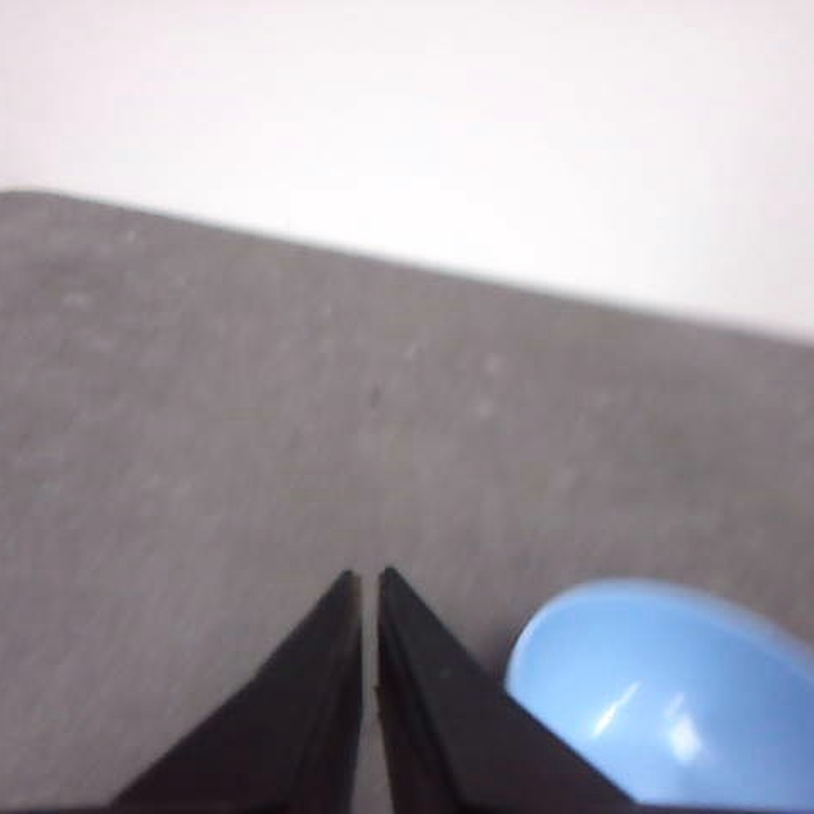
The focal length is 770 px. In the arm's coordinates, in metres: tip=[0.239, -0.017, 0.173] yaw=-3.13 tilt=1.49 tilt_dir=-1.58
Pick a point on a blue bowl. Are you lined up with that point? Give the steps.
Blue bowl: at (706, 696)
Spot straight below the gripper: below the picture
Error right in the picture ≈ 0.161 m
Error up in the picture ≈ 0.129 m
Picture right, in the arm's axes = (cos(yaw), sin(yaw)) = (cos(-3.13), sin(-3.13)) = (-1.000, -0.012)
Picture up, in the arm's axes = (-sin(yaw), cos(yaw)) = (0.012, -1.000)
Move = error right × picture right + error up × picture up = 0.161 × (-1.000, -0.012) + 0.129 × (0.012, -1.000) = (-0.159, -0.131) m
Goal = tip + move = (0.239, -0.017) + (-0.159, -0.131) = (0.080, -0.148) m
Distance to move = √((-0.159)² + (-0.131)²) = 0.206 m
Lined up (within 0.02 m)? 0.206 ≥ 0.02, so no
